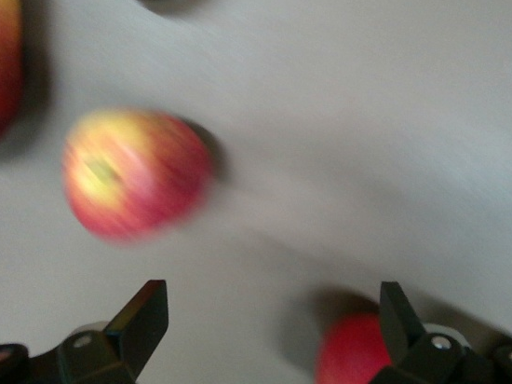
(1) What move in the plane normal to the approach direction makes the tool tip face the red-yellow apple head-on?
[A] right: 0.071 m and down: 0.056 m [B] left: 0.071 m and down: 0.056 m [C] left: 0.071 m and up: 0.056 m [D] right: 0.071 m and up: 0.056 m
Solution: C
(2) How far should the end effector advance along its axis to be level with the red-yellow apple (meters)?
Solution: 0.023 m.
